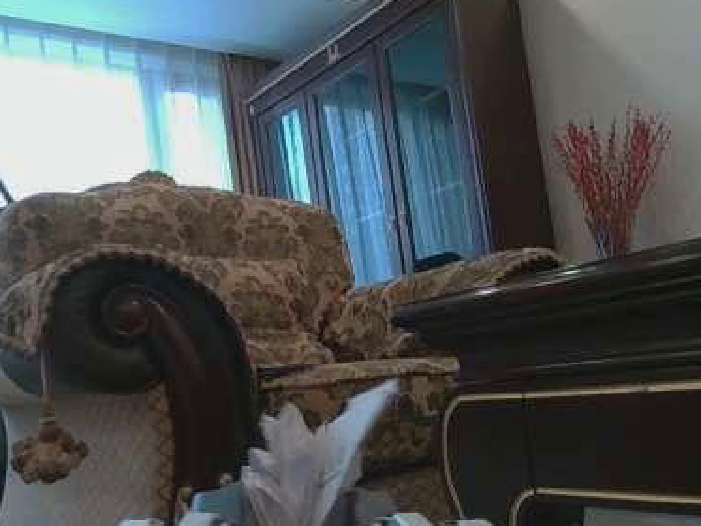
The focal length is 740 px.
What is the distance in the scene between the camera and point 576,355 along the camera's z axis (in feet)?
2.248

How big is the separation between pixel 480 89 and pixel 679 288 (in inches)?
106.11

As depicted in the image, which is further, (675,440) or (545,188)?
(545,188)

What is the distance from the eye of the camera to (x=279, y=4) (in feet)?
12.808

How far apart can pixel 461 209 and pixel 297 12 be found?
154.8 cm

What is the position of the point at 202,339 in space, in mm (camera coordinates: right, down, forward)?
(-226, 117, 1110)

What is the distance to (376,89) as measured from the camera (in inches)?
138.85

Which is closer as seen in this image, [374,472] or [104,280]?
[104,280]

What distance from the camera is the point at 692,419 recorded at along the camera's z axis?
610 millimetres

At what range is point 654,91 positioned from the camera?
3.009m

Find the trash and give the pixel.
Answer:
[307, 463]

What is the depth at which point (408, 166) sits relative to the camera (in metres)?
3.445

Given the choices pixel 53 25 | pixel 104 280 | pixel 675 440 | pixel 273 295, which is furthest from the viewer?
pixel 53 25

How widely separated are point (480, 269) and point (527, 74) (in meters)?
1.960

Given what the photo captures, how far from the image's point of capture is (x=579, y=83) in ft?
10.650

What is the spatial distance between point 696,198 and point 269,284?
1.793m

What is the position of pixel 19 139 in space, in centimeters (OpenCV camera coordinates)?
(-166.5, -62.5, 364.1)

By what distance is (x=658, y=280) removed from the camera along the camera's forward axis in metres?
0.608
